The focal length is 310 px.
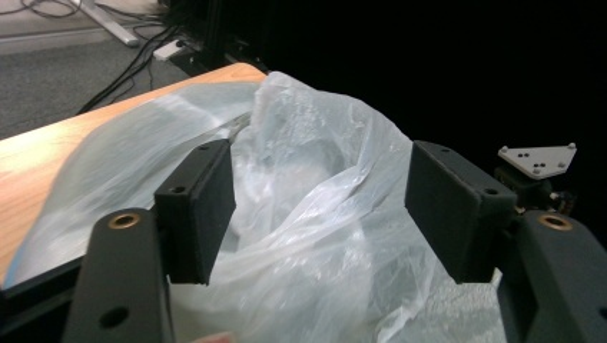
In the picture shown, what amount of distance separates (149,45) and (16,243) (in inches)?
64.32

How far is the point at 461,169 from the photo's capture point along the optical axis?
0.289 ft

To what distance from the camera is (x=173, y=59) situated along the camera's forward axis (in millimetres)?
1582

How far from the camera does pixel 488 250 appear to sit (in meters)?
0.079

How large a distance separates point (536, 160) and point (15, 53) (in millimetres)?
1784

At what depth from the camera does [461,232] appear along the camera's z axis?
81 millimetres

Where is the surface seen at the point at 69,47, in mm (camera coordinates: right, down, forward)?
(-1069, -566, 1407)

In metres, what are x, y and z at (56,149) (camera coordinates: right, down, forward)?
(-0.280, -0.025, 0.349)

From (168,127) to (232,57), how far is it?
5.230ft

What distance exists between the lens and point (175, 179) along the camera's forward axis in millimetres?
81

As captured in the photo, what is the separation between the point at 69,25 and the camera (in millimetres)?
1516

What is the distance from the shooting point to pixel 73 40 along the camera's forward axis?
4.759 feet

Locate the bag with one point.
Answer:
[315,236]

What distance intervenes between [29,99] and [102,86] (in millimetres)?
252

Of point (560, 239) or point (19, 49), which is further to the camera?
point (19, 49)

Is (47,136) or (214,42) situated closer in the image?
(47,136)

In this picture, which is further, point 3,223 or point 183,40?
point 183,40

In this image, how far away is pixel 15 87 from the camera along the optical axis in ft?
3.806
